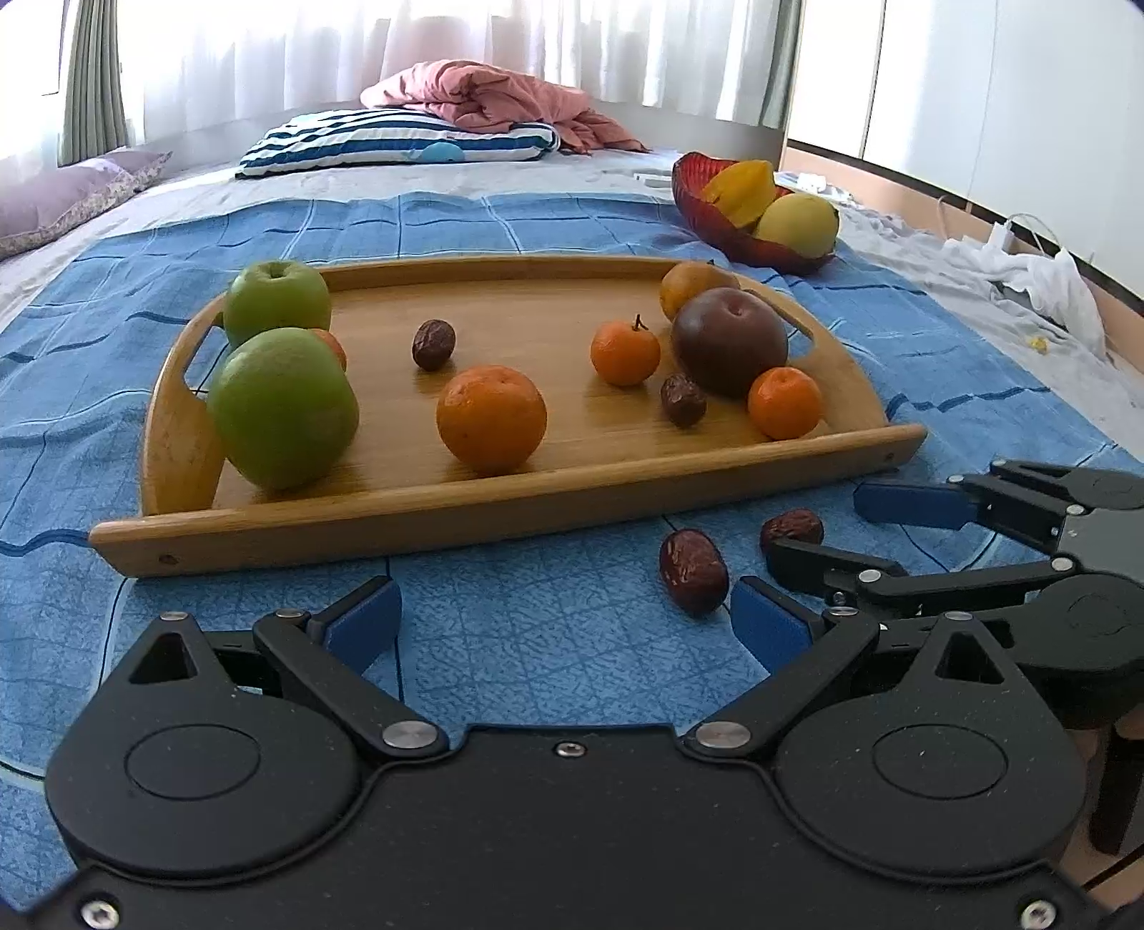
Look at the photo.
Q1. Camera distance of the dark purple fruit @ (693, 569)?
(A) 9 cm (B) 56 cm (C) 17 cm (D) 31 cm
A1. C

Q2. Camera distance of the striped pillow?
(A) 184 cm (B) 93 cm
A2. B

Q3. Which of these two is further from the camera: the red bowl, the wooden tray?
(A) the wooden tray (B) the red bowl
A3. B

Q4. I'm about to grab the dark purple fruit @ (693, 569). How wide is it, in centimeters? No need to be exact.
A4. 2 cm

